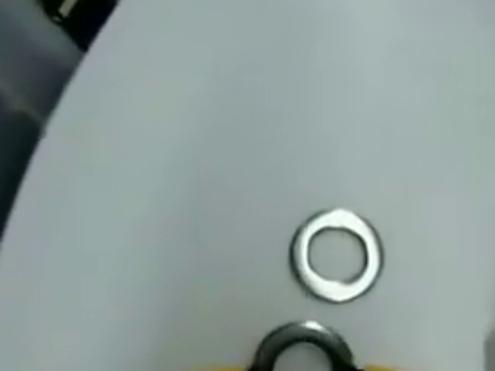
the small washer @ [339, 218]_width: 3.4 cm
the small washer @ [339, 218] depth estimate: 15.0 cm
